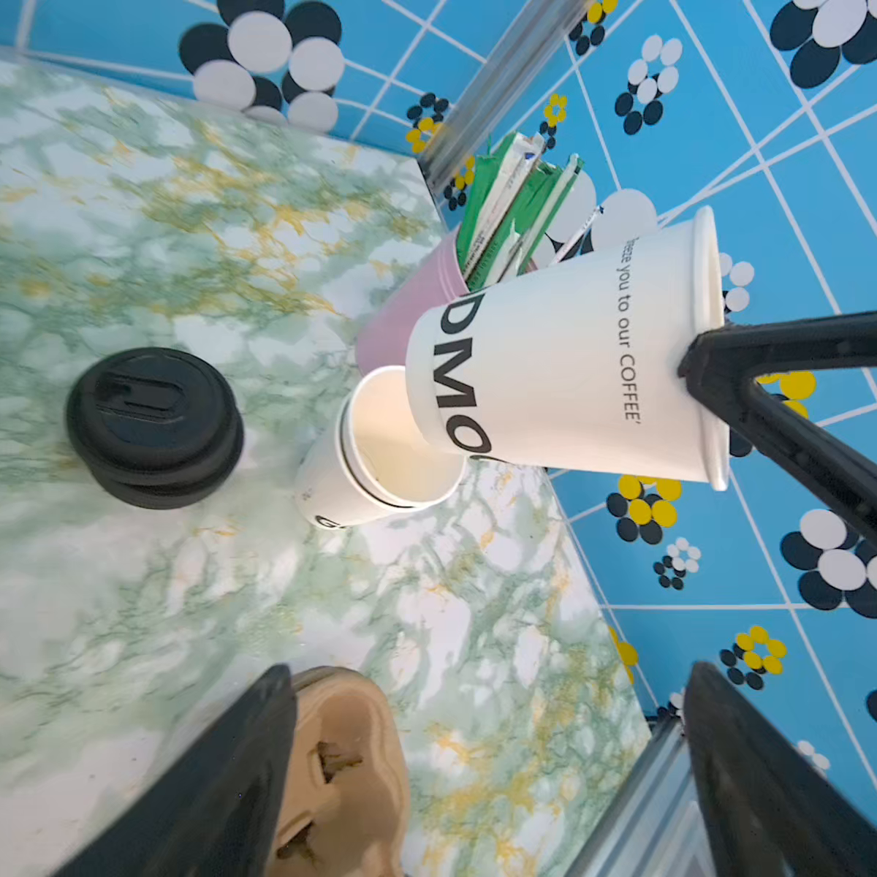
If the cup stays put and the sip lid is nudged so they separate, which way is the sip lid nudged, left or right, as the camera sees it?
left
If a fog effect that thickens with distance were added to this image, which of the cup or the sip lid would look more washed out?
the sip lid
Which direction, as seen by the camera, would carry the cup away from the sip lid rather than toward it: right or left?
right
